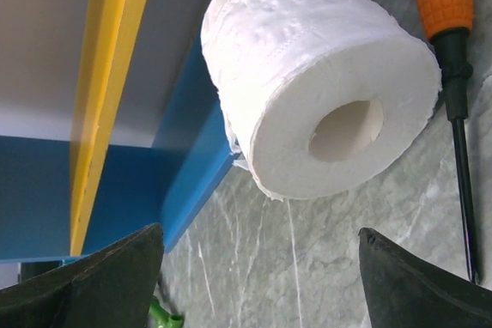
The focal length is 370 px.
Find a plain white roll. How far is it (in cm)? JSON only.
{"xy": [323, 94], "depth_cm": 16.2}
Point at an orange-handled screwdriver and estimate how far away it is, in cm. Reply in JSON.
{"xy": [456, 86], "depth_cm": 17.9}
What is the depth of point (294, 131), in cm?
17.3
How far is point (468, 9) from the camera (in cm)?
17.5
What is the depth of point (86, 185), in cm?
38.1
